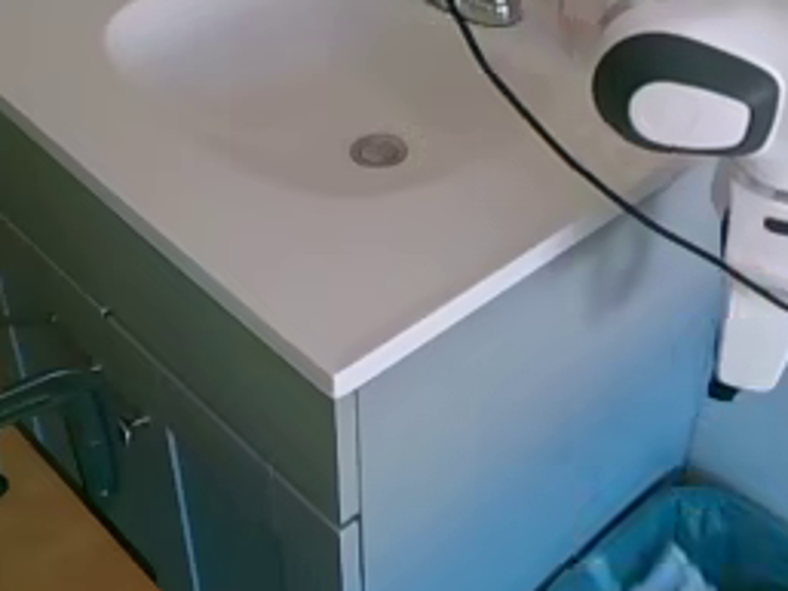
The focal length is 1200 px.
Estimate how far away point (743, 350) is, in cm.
73.6
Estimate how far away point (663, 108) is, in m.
0.688
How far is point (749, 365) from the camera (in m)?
0.741
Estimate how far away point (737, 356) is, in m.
0.740
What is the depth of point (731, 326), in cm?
73.1
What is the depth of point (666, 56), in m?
0.676
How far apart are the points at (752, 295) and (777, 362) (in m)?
0.047
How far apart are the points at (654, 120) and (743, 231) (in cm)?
9.3
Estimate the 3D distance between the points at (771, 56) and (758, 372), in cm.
20.0
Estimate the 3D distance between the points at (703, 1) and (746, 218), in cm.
13.8
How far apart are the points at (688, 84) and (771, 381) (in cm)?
20.4
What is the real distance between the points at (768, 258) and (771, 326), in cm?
4.4
